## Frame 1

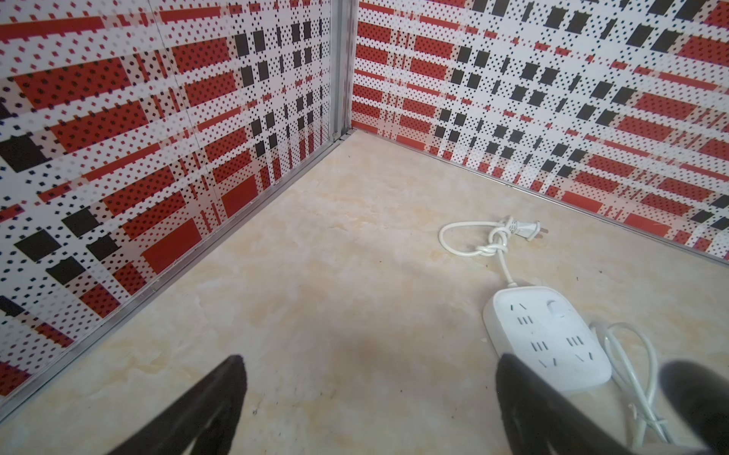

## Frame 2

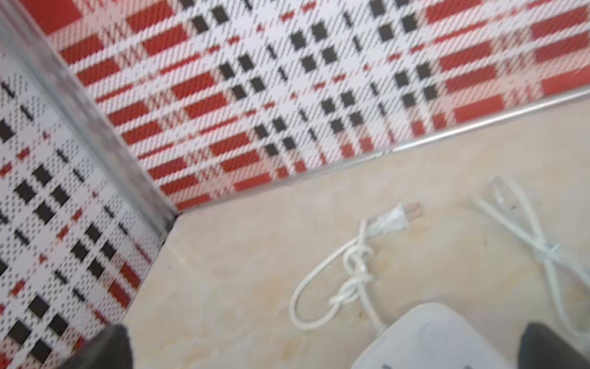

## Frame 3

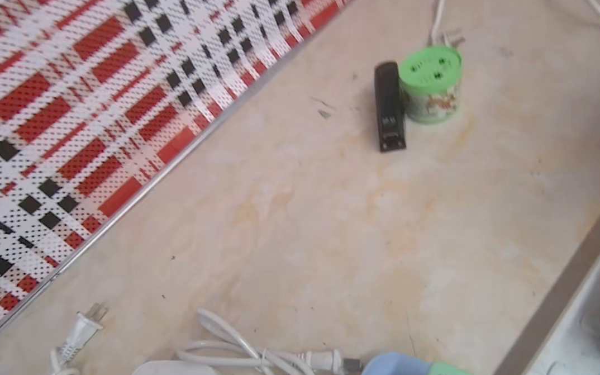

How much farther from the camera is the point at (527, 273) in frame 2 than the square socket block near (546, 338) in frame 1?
6.9 centimeters.
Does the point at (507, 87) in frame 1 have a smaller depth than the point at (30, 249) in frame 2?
Yes.
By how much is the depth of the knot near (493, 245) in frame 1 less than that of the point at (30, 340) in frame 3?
10.0 centimeters.
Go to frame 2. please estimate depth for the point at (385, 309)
Approximately 36.8 centimeters.
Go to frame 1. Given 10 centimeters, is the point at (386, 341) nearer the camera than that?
No.
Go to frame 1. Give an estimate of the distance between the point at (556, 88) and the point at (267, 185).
Approximately 52.0 centimeters.
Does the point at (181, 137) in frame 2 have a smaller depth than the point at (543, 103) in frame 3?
No.
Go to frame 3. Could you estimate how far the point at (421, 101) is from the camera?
Approximately 42.6 centimeters.
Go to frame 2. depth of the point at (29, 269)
Approximately 51.8 centimeters.
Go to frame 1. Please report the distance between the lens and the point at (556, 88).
Approximately 42.6 centimeters.
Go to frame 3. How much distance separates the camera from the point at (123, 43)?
Approximately 52.5 centimeters.
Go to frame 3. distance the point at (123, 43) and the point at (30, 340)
Approximately 37.0 centimeters.
